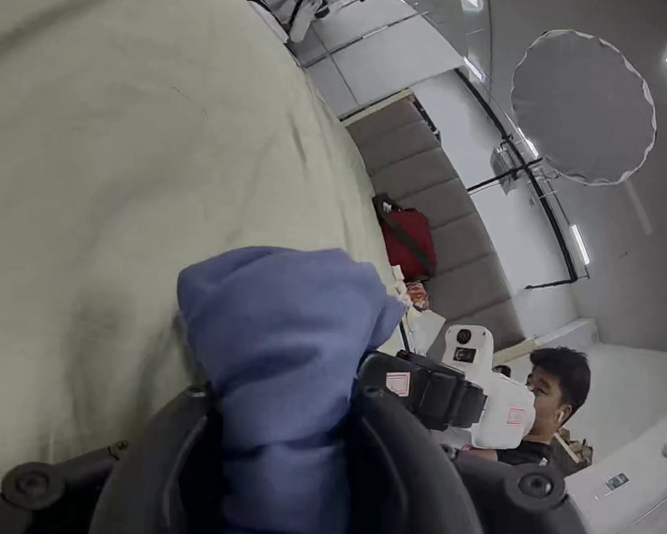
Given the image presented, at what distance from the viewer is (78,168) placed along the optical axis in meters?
0.08

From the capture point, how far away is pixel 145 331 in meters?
0.09

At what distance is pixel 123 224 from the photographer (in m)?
0.10

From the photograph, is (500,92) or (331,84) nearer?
(331,84)

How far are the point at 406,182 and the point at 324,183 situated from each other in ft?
2.34

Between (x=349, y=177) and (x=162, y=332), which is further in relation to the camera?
(x=349, y=177)

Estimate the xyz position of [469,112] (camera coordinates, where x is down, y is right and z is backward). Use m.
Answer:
(-3.758, 3.579, -6.096)

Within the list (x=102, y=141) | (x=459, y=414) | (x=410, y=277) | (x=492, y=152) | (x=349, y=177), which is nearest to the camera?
(x=102, y=141)

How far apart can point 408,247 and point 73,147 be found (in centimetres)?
88.6

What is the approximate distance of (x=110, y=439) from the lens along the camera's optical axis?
6.3cm

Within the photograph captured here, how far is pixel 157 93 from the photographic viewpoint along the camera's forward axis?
0.14 meters

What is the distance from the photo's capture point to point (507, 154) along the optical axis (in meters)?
5.71

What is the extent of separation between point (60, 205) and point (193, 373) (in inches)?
3.45

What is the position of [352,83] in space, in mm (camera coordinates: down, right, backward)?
(-1907, 261, -2604)

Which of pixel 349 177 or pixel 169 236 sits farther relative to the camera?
pixel 349 177

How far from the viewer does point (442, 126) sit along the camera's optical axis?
628.7 cm

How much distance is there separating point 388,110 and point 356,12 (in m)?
2.95

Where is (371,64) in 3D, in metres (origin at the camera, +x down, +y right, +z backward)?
(-2.125, 0.479, -2.546)

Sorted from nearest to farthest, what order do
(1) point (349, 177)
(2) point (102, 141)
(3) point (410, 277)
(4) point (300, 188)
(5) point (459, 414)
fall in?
(2) point (102, 141), (5) point (459, 414), (4) point (300, 188), (1) point (349, 177), (3) point (410, 277)

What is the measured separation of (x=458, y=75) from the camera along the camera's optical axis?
632.3 cm

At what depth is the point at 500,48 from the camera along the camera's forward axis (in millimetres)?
5327

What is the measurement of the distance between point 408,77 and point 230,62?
2.78 meters

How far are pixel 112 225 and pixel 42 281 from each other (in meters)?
0.04
